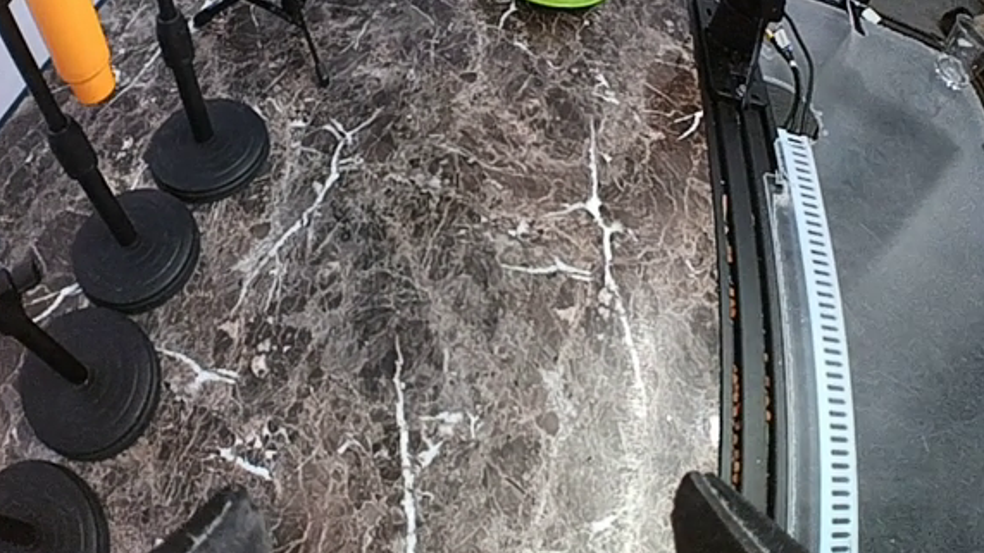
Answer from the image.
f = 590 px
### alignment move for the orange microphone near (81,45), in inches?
7.6 in left, 2.3 in up.

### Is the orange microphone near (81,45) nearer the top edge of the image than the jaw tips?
Yes.

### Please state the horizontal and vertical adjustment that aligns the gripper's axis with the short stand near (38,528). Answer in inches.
10.9 in left, 8.6 in down.

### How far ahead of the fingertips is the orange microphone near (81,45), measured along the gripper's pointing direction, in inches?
7.7 in.

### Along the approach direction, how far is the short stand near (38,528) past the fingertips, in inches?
4.0 in.

